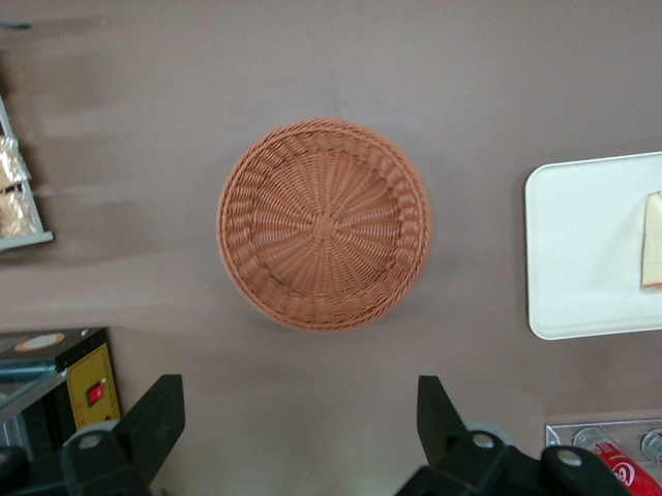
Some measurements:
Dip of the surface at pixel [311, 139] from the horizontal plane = 61°
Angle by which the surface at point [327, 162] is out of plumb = 85°
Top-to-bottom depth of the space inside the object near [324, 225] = 5 cm
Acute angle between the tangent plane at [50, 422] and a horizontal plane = 23°
